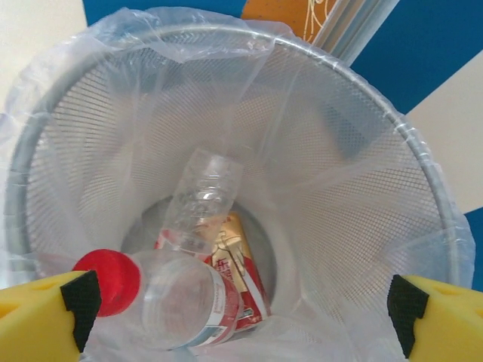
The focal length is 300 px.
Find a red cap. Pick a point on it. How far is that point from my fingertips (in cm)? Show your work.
Where the fingertips would meet: at (244, 286), depth: about 9.4 cm
Red cap: at (118, 273), depth: about 14.3 cm
Forward = object depth - fingertip depth = 14.3 - 9.4 = 4.9 cm
Right of the fingertips: about -6.0 cm
Down from the fingertips: about 1.1 cm
Distance = sqrt(forward^2 + right^2 + down^2) = sqrt(4.9^2 + (-6.0)^2 + 1.1^2) = 7.8 cm
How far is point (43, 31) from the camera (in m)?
0.259
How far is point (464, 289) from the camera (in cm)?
7.9
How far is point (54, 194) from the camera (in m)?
0.150
